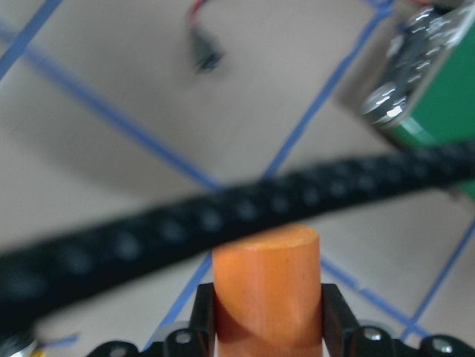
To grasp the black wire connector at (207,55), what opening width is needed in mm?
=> 24
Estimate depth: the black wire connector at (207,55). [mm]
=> 308
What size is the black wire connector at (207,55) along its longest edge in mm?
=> 42
